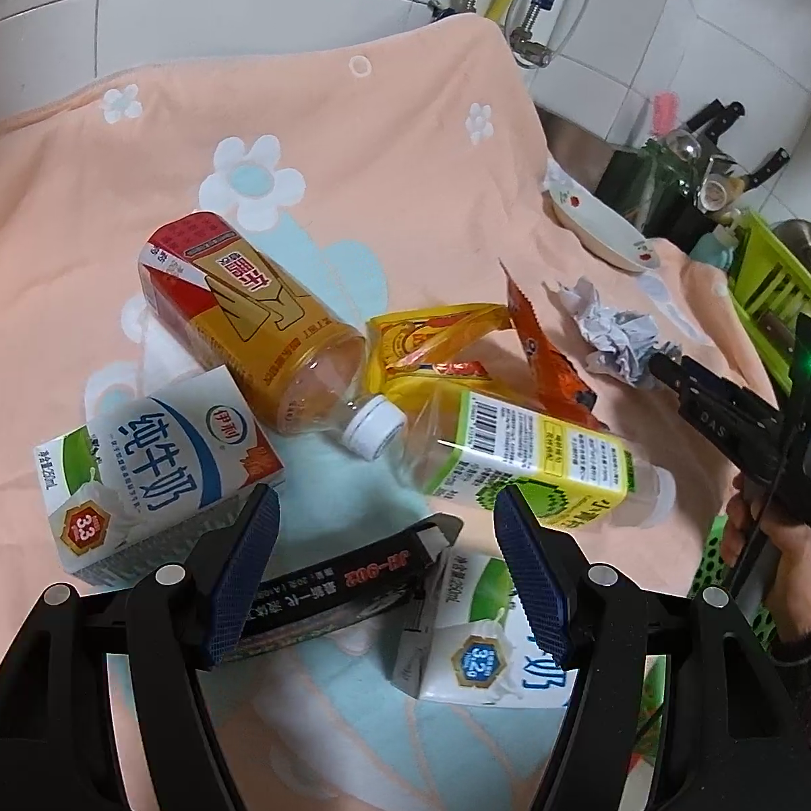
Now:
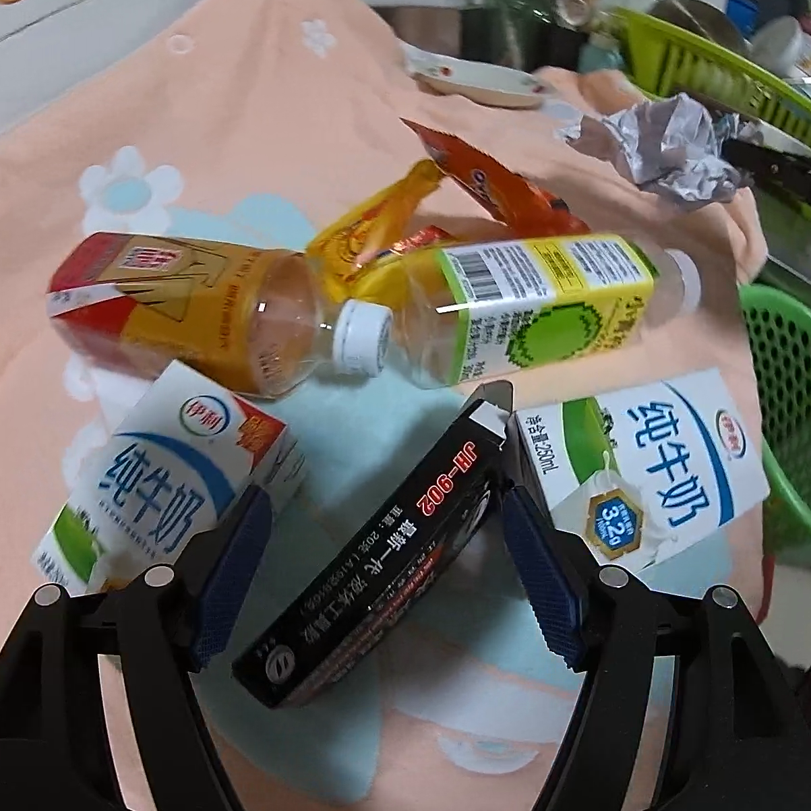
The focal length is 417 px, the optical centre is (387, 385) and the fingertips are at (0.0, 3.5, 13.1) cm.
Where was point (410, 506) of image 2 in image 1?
[340, 573]
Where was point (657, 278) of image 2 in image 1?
[631, 492]
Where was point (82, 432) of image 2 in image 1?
[117, 365]
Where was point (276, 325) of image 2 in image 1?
[314, 382]
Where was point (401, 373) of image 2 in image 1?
[390, 465]
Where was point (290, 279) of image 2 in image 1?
[344, 352]
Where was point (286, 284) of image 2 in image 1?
[339, 354]
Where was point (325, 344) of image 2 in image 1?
[343, 417]
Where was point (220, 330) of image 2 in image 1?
[270, 368]
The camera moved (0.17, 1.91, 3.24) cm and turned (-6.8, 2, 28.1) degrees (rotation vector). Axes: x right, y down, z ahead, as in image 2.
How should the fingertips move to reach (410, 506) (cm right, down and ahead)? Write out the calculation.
Same point in image 1: (340, 573)
Lens distortion: too large to triangulate
Depth by eye ≈ 11.9 cm
Right of the camera ≈ 0.7 cm
Down from the camera ≈ 3.6 cm
From the fingertips = (right, down, depth) − fingertips = (0.7, 3.6, 11.9) − (0.0, 3.5, 13.1) = (0.7, 0.1, -1.2) cm
Is that point where the fingertips would close? yes
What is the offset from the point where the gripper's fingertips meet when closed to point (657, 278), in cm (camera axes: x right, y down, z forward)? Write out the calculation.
Same point in image 1: (631, 492)
Lens distortion: too large to triangulate
Depth by eye ≈ 15.9 cm
Right of the camera ≈ 12.5 cm
Down from the camera ≈ -5.0 cm
From the fingertips = (right, down, depth) − fingertips = (12.5, -5.0, 15.9) − (0.0, 3.5, 13.1) = (12.5, -8.5, 2.8) cm
Is that point where the fingertips would close? no
